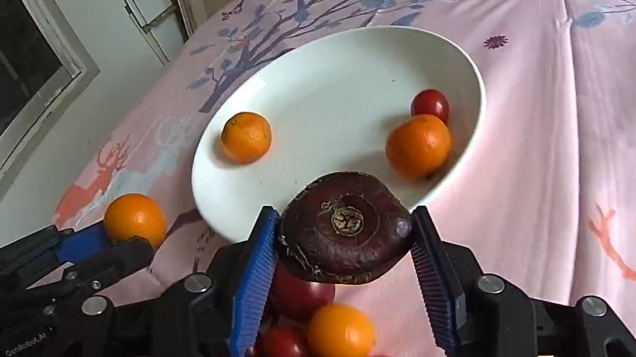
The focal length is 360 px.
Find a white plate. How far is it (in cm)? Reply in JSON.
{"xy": [332, 99], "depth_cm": 35.5}
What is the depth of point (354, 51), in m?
0.379
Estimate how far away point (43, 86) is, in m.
1.045
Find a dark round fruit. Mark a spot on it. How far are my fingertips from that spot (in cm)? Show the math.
Where the fingertips would meet: at (349, 224), depth ≈ 12.9 cm
Dark round fruit: at (344, 228), depth ≈ 11.0 cm
Ahead = object depth - fingertip depth = 11.0 - 12.9 = -1.9 cm
Right of the fingertips ≈ -0.2 cm
Down from the fingertips ≈ -0.4 cm
Total distance = √(ahead² + right² + down²) = √((-1.9)² + (-0.2)² + (-0.4)²) = 2.0 cm
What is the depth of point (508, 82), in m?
0.294
